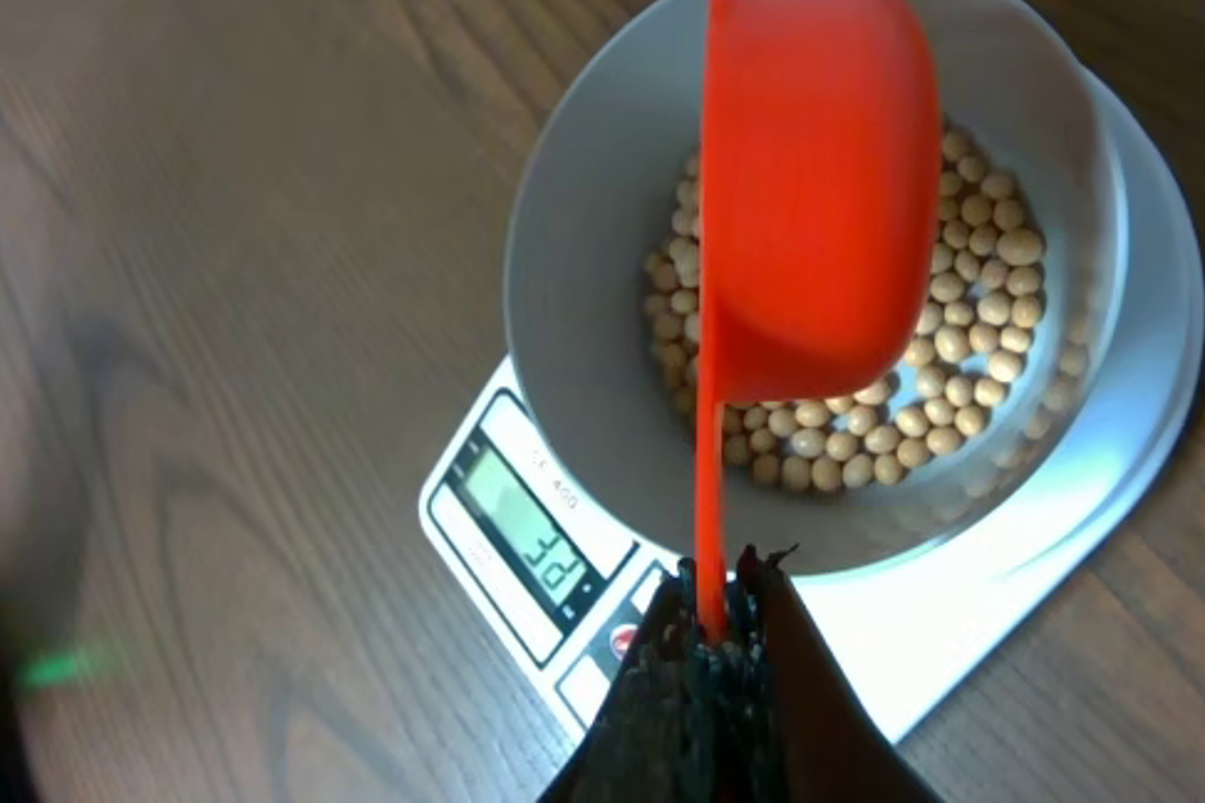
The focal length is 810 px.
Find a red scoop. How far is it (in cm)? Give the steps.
Position in the image: (821, 184)
Opposite edges: (700, 301), (918, 313)
Size in pixels = sqrt((918 - 700)^2 + (313 - 301)^2) = 218 px
Real size ≈ 2.8 cm
Depth = focal length * real size / size in pixels = 810 * 2.8 / 218 = 10.4 cm
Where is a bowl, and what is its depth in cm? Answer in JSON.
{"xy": [569, 206], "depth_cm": 18.2}
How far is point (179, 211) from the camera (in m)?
0.37
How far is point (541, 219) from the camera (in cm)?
17.7
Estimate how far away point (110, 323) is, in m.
0.38
